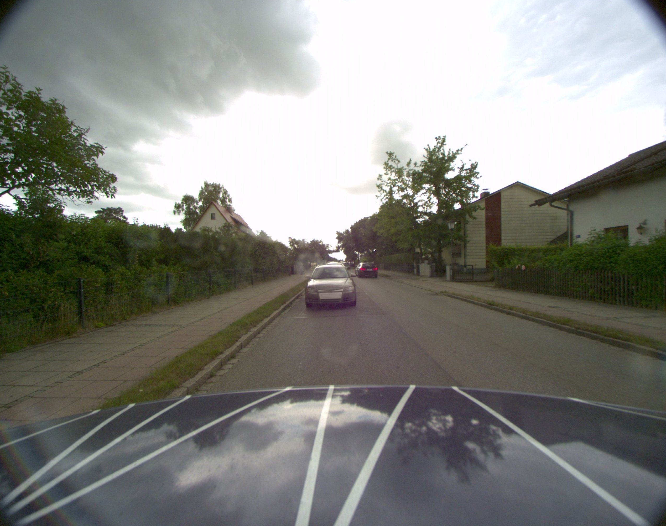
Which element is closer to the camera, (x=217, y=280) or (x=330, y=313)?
(x=330, y=313)

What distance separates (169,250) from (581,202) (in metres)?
19.5

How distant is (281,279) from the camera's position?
21.0 meters

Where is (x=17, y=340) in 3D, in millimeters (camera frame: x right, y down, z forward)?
(-5167, 1264, 3883)

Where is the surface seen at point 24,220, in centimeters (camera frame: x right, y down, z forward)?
(-734, -102, 567)

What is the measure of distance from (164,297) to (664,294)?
13241 mm

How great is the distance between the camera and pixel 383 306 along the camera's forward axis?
8.64 m

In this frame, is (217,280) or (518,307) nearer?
(518,307)

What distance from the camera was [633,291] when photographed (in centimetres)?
641

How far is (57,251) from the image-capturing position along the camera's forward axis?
5540mm

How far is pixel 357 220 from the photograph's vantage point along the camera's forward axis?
55134mm

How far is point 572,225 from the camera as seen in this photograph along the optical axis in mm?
12639

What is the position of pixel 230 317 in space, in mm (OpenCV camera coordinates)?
(-2944, 1564, 6853)

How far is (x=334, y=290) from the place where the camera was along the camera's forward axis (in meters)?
7.50

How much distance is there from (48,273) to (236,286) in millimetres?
7053

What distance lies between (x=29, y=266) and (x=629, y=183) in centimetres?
1994

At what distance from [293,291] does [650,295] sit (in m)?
11.8

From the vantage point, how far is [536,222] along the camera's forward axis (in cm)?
2280

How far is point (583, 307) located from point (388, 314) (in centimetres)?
586

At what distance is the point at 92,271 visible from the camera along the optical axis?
6.84m

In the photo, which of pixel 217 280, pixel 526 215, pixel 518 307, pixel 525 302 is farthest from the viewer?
pixel 526 215

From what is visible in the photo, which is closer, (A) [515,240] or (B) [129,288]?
(B) [129,288]

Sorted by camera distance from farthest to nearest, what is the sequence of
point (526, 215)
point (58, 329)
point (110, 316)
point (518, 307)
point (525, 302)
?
point (526, 215) → point (525, 302) → point (518, 307) → point (110, 316) → point (58, 329)
